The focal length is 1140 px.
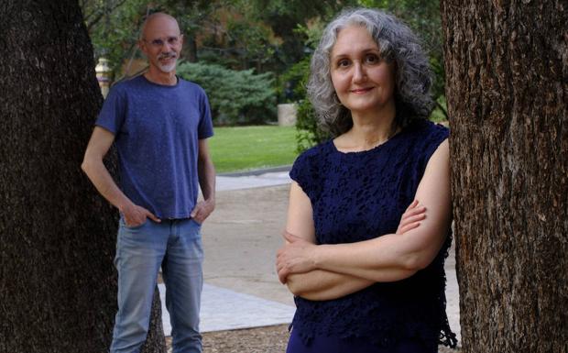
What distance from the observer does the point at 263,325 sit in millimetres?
7930

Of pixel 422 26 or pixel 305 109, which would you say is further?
pixel 305 109

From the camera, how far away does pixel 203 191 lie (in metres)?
5.62

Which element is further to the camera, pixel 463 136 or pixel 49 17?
pixel 49 17

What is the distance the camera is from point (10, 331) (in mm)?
5645

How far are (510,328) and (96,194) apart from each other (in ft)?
10.7

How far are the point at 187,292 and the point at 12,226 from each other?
991 mm

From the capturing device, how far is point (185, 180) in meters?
5.18

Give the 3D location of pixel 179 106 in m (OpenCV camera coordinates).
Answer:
(-0.48, -0.32, 5.21)

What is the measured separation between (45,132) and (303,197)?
8.55ft

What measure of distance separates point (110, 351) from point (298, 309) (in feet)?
7.24

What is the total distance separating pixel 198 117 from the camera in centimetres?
532

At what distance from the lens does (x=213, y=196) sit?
5484mm

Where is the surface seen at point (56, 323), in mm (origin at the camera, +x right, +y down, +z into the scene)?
(-1132, 729, 5656)

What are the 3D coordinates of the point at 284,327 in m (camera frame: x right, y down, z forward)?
(0.00, 1.05, 7.87)

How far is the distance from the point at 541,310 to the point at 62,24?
3.56m

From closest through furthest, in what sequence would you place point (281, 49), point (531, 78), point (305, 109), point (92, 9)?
point (531, 78) → point (92, 9) → point (305, 109) → point (281, 49)

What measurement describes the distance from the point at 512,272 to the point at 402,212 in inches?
15.2

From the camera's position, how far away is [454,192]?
295 cm

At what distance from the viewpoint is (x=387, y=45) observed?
3.16m

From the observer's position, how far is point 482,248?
2.87 meters

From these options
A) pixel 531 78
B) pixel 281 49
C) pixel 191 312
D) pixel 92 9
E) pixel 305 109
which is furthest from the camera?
pixel 281 49

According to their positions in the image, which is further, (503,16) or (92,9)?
(92,9)
